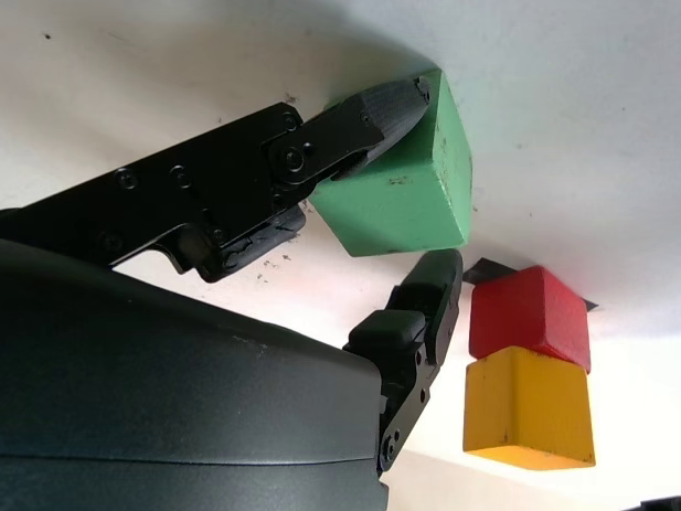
- nearer the camera? pixel (671, 375) or pixel (86, 161)
- Pixel (86, 161).
- Point to a green block.
- (402, 202)
